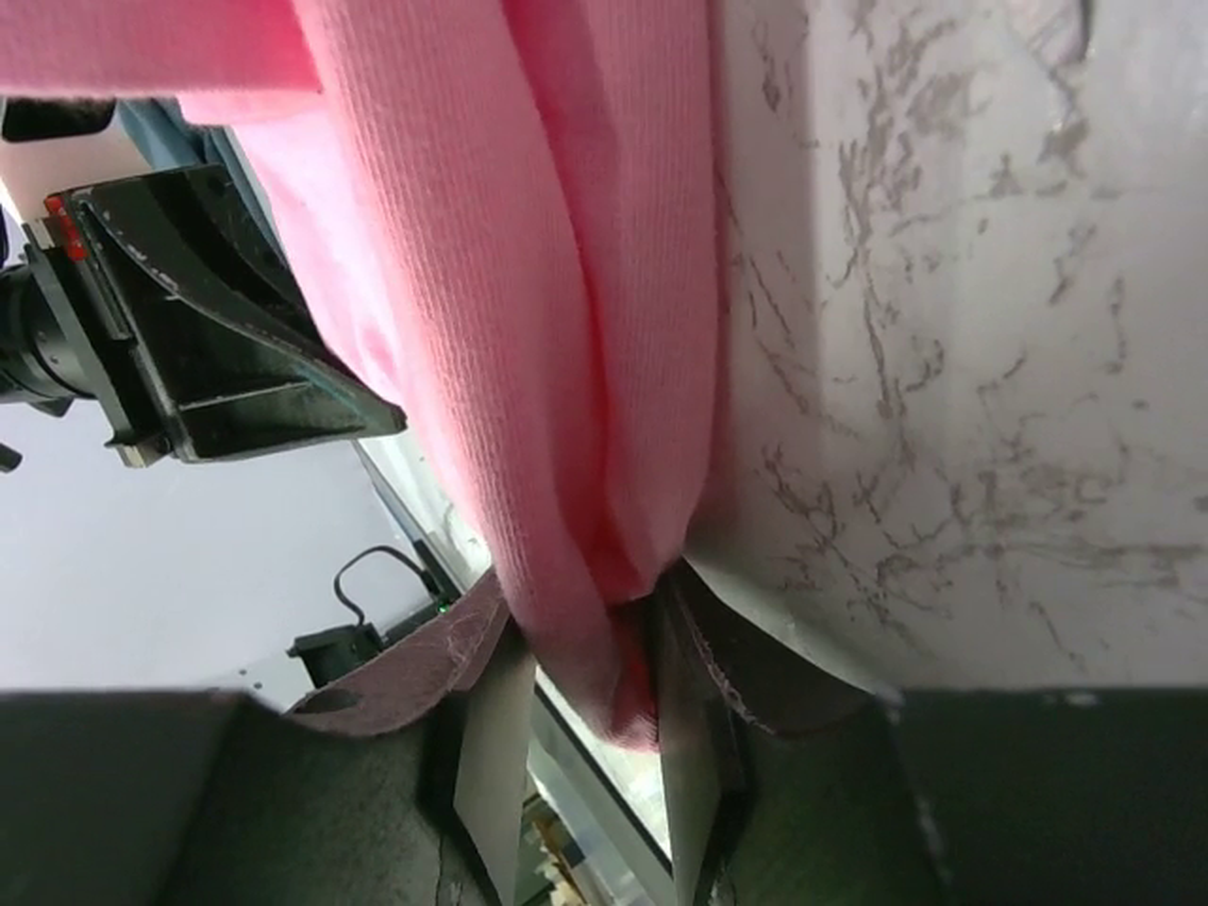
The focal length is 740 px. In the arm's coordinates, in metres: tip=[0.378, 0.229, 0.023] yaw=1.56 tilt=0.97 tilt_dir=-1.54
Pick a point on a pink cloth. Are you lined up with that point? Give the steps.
Pink cloth: pixel (484, 170)
Spot straight below the gripper: (650, 521)
Gap right in the image ≈ 0.002 m
Gap up in the image ≈ 0.091 m
Image right, in the arm's axes = (cos(yaw), sin(yaw)) = (cos(1.56), sin(1.56)) = (0.011, 1.000)
Image up, in the arm's axes = (-sin(yaw), cos(yaw)) = (-1.000, 0.011)
Move = gap right × image right + gap up × image up = 0.002 × (0.011, 1.000) + 0.091 × (-1.000, 0.011) = (-0.091, 0.003) m
Goal = tip + move = (0.378, 0.229) + (-0.091, 0.003) = (0.287, 0.232) m
Distance to move = √((-0.091)² + 0.003²) = 0.091 m
Lined up (within 0.02 m)? 0.091 ≥ 0.02, so no
